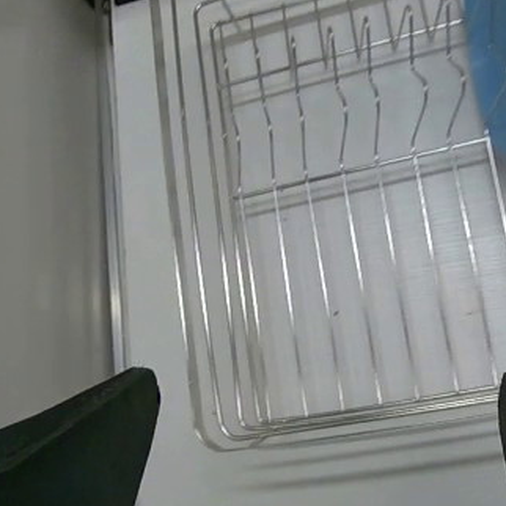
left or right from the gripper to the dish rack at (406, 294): right
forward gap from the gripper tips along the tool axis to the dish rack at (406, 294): 255 mm
